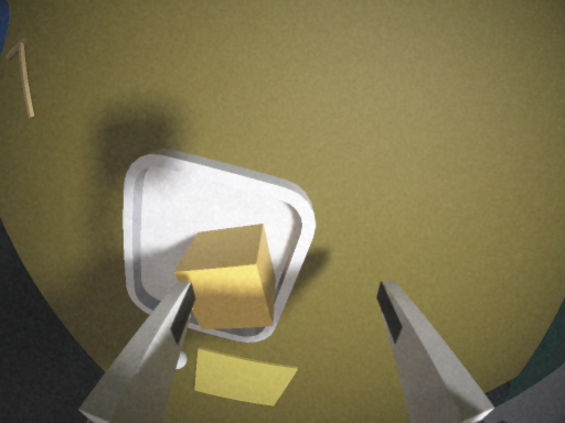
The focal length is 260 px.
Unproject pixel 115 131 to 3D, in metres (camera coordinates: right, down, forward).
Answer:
(-0.114, -0.054, 0.149)

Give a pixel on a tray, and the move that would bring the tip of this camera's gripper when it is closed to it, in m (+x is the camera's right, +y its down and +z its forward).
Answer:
[205,207], offset (-0.052, -0.042, 0.045)

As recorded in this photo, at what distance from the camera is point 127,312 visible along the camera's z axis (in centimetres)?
21.7

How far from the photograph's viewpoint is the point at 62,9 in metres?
0.106

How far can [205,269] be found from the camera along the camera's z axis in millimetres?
131

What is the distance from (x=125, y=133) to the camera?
0.491 ft

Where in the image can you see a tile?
(241, 377)

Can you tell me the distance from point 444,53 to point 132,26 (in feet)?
0.654

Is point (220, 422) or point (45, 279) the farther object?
point (220, 422)

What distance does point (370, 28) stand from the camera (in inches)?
4.83

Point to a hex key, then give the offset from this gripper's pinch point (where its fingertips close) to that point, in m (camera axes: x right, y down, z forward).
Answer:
[23,75], offset (-0.213, -0.150, -0.004)

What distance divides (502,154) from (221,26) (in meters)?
0.215

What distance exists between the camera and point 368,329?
0.218 m

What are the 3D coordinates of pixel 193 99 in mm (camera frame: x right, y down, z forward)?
(-53, -67, 142)

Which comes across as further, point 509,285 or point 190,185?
point 509,285

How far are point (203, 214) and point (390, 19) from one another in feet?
0.566

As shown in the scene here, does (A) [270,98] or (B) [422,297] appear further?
(B) [422,297]

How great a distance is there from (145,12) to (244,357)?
302 millimetres

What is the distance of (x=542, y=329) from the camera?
9.82 inches

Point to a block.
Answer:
[231, 278]

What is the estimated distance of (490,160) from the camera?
15.2 centimetres
